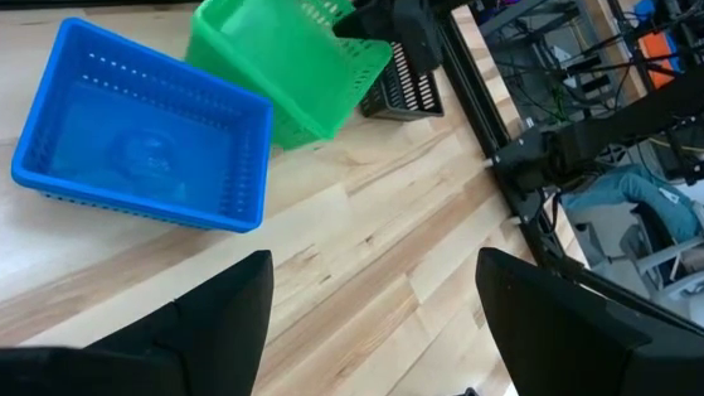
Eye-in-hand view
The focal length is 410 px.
Q1. Need depth of the green basket at (283, 43) from the camera. [cm] No need to be exact.
A1. It's 41 centimeters away.

Q2. Need depth of the surface at (330, 169) from the camera. [cm] No need to be exact.
A2. It's 47 centimeters away.

Q3. Need depth of the blue basket at (139, 130) from the camera. [cm] No need to be exact.
A3. It's 32 centimeters away.

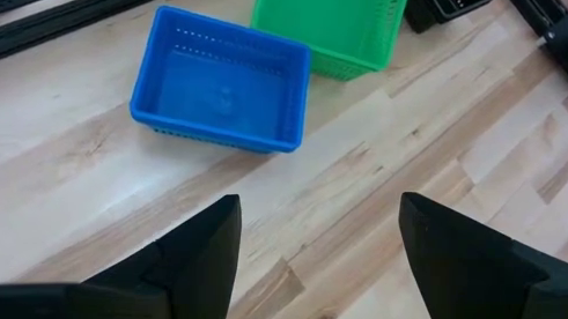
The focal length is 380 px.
Q4. Need depth of the blue basket at (222, 83) from the camera. [cm] No need to be exact.
A4. It's 41 centimeters away.

Q5. Need depth of the surface at (340, 256) from the camera. [cm] No need to be exact.
A5. It's 41 centimeters away.

Q6. Need depth of the surface at (336, 279) from the camera. [cm] No need to be exact.
A6. It's 41 centimeters away.

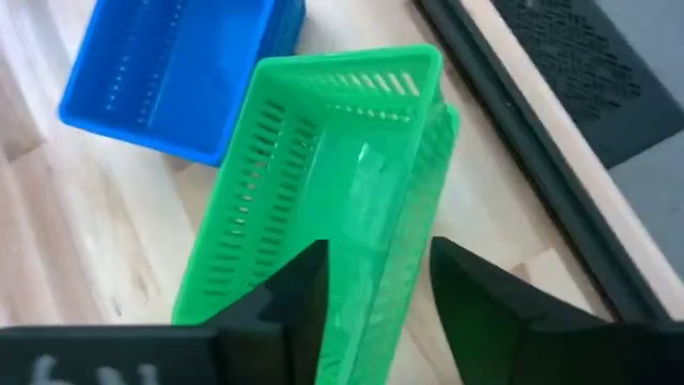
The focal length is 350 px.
Q7. Need depth of the top green basket at (321, 160) from the camera. [cm] No need to be exact.
A7. It's 23 centimeters away.

Q8. Need depth of the surface at (376, 127) from the camera. [cm] No need to be exact.
A8. It's 21 centimeters away.

Q9. Need depth of the surface at (597, 79) from the camera. [cm] No need to be exact.
A9. It's 53 centimeters away.

